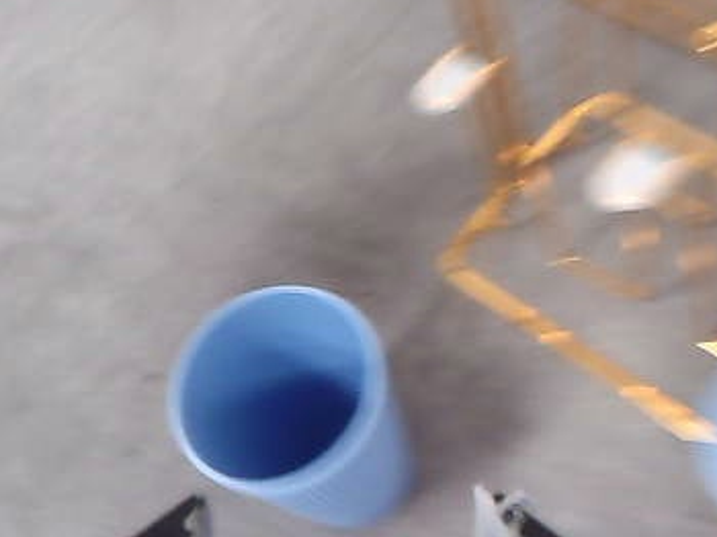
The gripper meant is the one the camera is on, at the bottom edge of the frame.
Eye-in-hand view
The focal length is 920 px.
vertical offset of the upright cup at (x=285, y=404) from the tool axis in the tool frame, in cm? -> You'd move 10.6 centimetres down.
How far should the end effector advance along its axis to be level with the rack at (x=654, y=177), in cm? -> Approx. 18.1 centimetres.
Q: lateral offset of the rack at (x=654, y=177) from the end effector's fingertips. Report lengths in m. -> Something like 0.095 metres to the right.
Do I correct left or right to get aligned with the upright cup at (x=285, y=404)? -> From what I can see, left.
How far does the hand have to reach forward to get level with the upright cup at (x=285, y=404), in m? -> About 0.262 metres, forward only.
